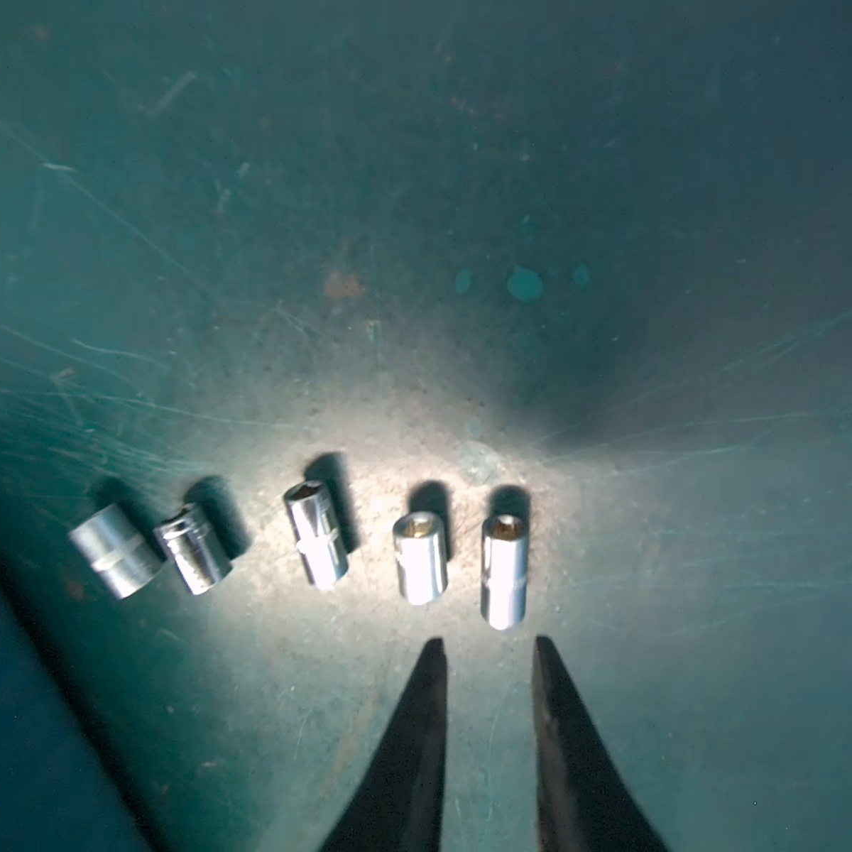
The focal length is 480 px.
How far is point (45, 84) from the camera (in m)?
0.111
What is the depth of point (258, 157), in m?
0.111
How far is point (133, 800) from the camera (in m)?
0.181
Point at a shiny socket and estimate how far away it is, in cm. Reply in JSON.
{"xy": [315, 522], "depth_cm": 12.7}
